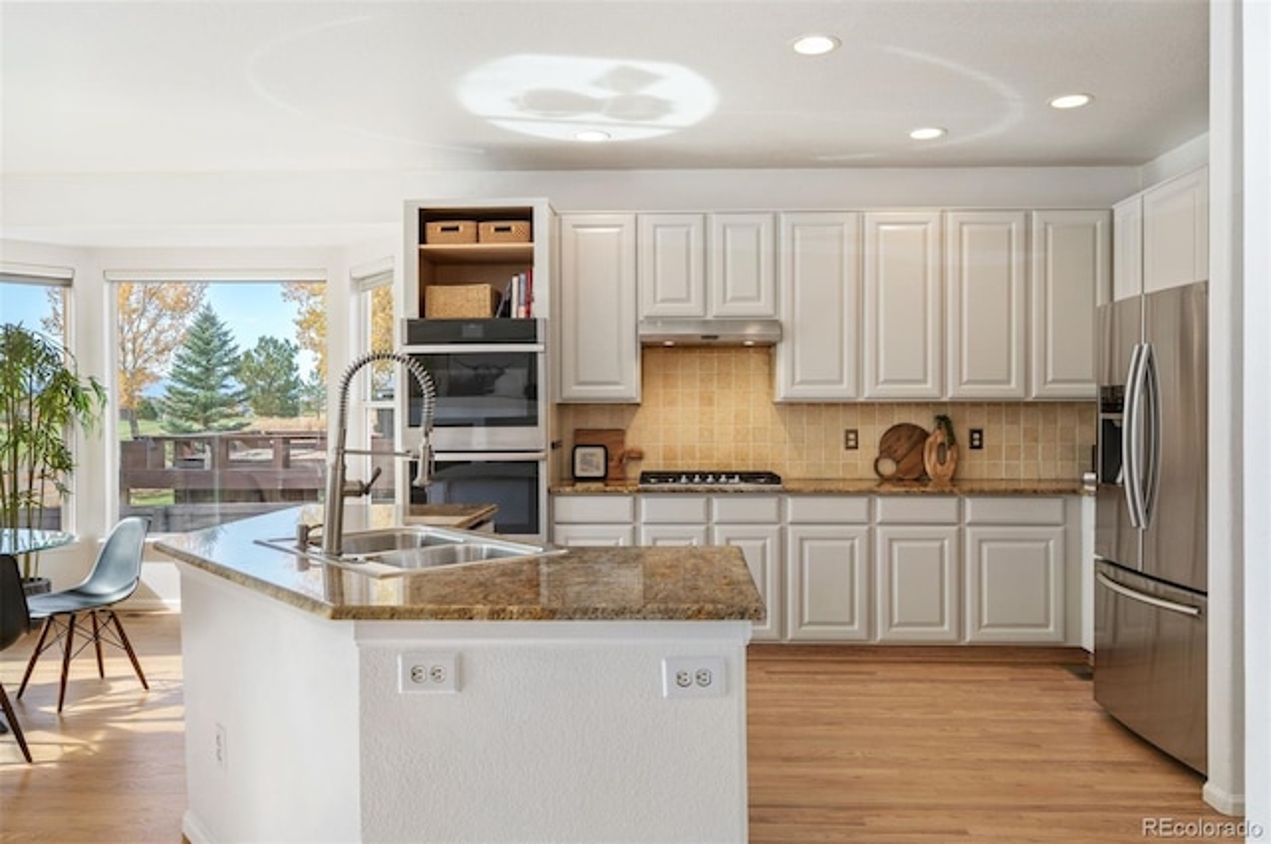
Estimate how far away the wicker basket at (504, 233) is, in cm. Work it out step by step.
Edges: (477, 232), (531, 231)
Real span ≈ 27.2 cm
Span in the image = √((531 − 477)² + (232 − 231)²) = 54 px
Focal length ≈ 860 px
Depth = focal length × real span / span in the image = 860 × 27.2 / 54 = 433.2 cm
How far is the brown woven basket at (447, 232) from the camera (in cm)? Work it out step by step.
Edges: (424, 232), (477, 232)
Real span ≈ 27.3 cm
Span in the image = 477 − 424 = 53 px
Depth = focal length × real span / span in the image = 860 × 27.3 / 53 = 443.0 cm
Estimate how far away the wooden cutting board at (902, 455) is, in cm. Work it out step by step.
Edges: (902, 422), (902, 481)
Real span ≈ 33.0 cm
Span in the image = 481 − 422 = 59 px
Depth = focal length × real span / span in the image = 860 × 33.0 / 59 = 481.0 cm
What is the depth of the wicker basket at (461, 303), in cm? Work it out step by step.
Edges: (423, 300), (496, 299)
Real span ≈ 37.0 cm
Span in the image = √((496 − 423)² + (300 − 299)²) = 73 px
Depth = focal length × real span / span in the image = 860 × 37.0 / 73 = 435.9 cm
